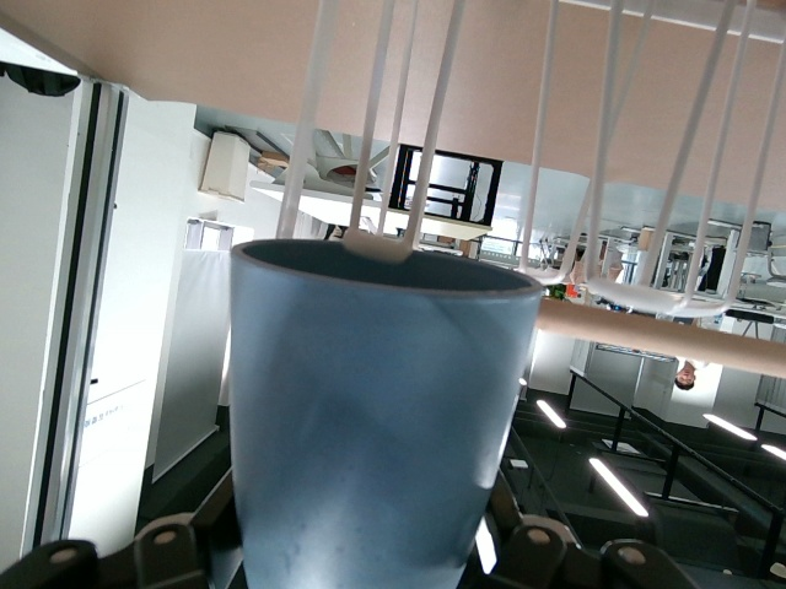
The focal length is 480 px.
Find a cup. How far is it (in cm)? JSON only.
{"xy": [375, 371], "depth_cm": 9.0}
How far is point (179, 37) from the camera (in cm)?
34.9
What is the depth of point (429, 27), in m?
0.258
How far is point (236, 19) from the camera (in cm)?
29.7
